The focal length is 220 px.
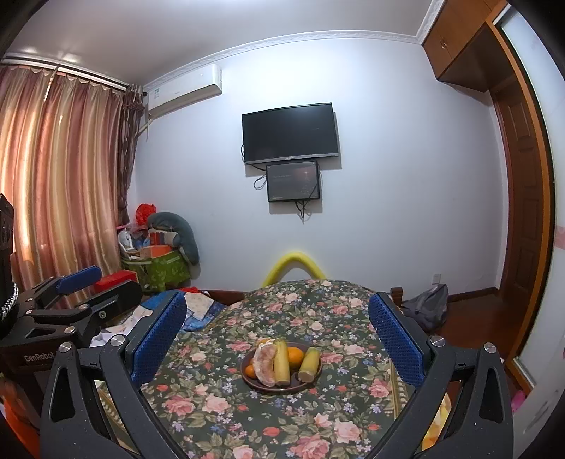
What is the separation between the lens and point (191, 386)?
1.227ft

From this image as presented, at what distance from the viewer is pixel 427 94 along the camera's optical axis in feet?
4.088

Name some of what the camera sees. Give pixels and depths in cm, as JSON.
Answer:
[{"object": "cobs", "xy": [281, 362], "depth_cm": 41.5}]

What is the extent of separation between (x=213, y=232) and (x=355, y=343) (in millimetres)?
1573

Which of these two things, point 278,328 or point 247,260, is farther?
point 247,260

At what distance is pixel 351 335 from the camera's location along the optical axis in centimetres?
57.8

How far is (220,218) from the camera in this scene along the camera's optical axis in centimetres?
183.6

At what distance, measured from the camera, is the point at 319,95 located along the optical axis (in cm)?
148.9

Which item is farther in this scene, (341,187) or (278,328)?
(341,187)

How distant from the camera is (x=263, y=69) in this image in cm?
154.4

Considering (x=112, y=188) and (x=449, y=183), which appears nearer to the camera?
(x=449, y=183)

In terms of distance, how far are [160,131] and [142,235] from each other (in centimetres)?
109.1

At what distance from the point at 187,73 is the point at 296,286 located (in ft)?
7.488

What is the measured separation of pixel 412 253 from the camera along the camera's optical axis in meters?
1.521

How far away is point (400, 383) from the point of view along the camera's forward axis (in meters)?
0.351

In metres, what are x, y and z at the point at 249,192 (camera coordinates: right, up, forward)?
(-0.211, 0.341, 1.748)

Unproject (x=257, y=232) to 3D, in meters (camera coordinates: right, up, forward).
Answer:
(-0.151, 0.018, 1.781)

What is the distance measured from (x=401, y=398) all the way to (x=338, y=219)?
4.629ft
